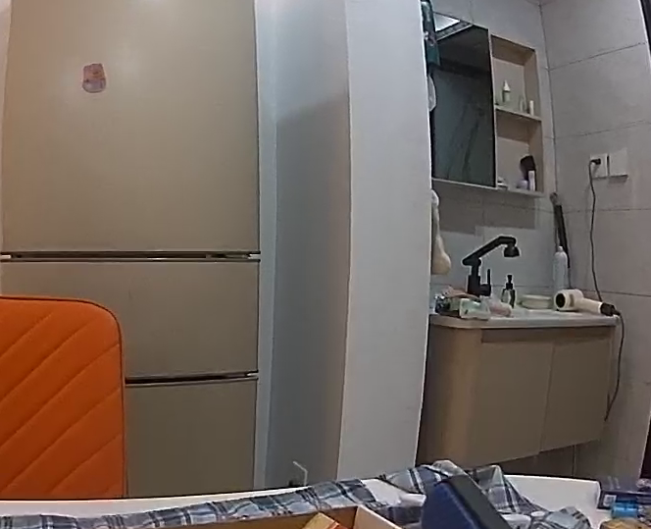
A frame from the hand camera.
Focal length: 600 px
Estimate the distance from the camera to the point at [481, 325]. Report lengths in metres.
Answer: 1.57 m
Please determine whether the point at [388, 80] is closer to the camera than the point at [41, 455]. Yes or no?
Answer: No
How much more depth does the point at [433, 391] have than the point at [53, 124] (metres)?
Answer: 0.60 m
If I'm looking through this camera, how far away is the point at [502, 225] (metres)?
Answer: 2.21 m
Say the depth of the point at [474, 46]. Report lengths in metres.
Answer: 2.09 m
